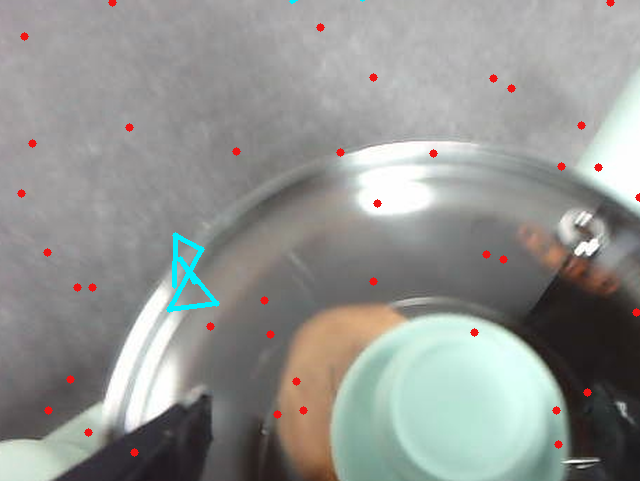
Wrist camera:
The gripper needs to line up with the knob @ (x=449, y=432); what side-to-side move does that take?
7 mm right
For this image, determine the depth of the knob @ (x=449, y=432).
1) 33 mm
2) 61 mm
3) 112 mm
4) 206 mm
3)
